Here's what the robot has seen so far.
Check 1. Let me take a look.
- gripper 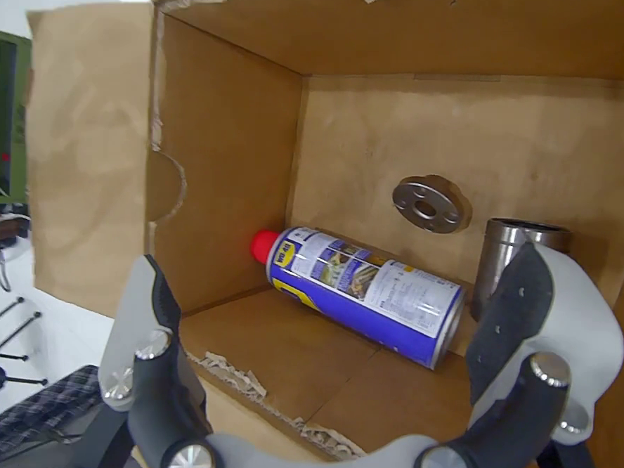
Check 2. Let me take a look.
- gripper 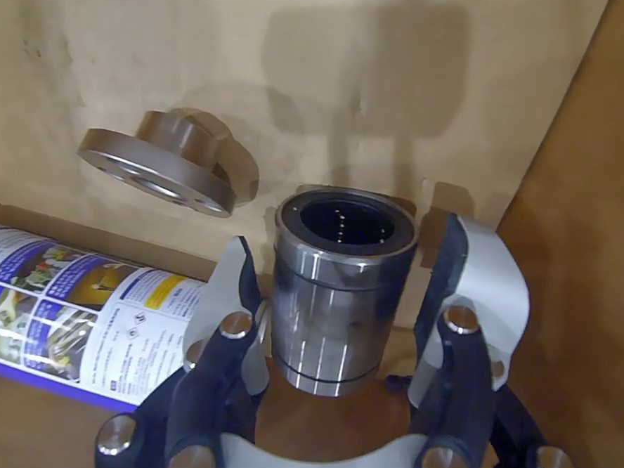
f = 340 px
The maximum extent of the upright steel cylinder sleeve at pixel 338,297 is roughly 79 mm.
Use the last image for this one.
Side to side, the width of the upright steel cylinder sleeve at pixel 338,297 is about 44 mm.
